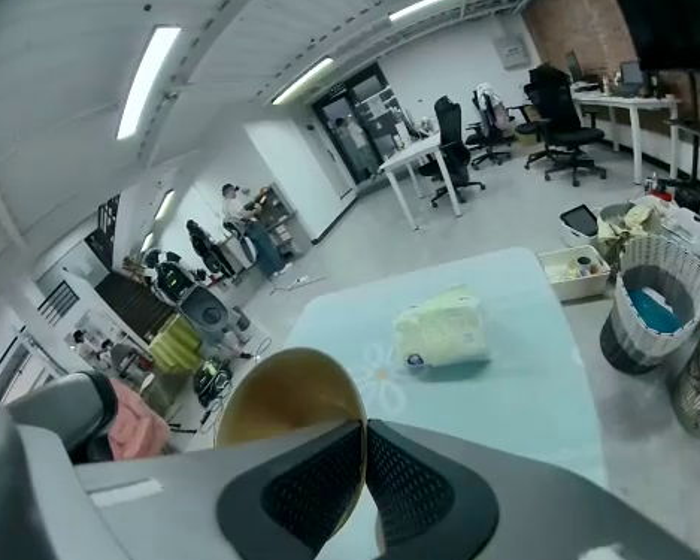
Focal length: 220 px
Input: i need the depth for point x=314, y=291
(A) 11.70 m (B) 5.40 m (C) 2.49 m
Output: (C) 2.49 m
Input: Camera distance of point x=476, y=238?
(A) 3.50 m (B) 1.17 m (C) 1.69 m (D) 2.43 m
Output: (C) 1.69 m
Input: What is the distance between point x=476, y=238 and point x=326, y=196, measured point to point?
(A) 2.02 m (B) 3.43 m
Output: (B) 3.43 m
